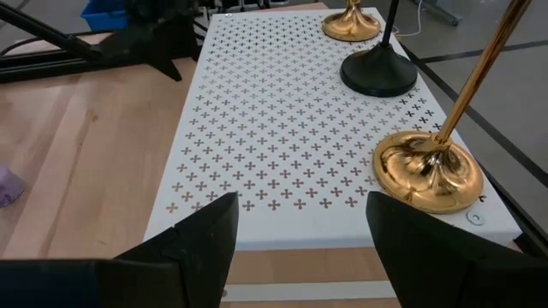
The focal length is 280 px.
Exercise: find the lateral displacement from the fingertips to the purple puck. (Unit: centimeters)
The left/right displacement of the purple puck relative to the tool tip is 34.0 cm to the left.
Give the horizontal offset in the image from the fingertips to the black holder at pixel <378, 72>. (Unit: centimeters)
Seen from the wrist camera, the black holder at pixel <378, 72> is offset from the fingertips by 7.8 cm to the right.
What's the depth of the black holder at pixel <378, 72> in this frame, in centimeters?
In camera coordinates, the black holder at pixel <378, 72> has a depth of 24.0 cm.
If the end effector travels 9.1 cm straight along where it's pointed, does it stop short of the purple puck?
yes
